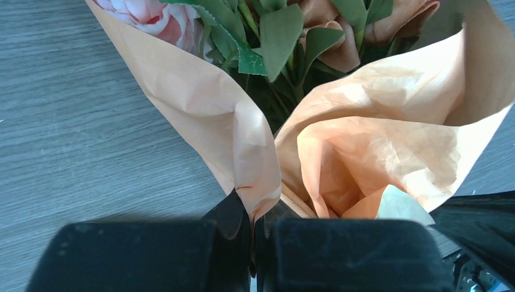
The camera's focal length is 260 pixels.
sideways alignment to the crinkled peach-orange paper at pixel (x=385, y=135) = right 6.4 cm
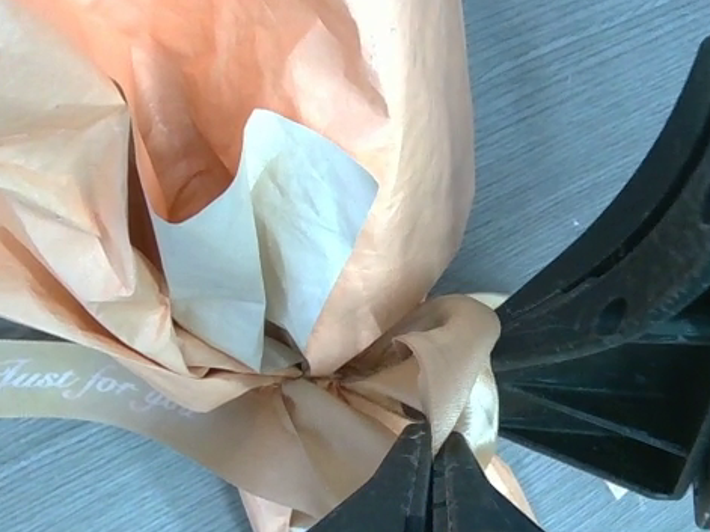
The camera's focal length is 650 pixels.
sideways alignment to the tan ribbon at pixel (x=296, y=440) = left 3.6 cm
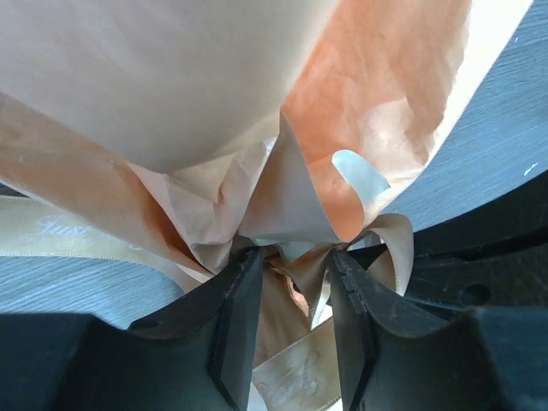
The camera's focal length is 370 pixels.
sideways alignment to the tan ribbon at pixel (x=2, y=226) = left 11.4 cm
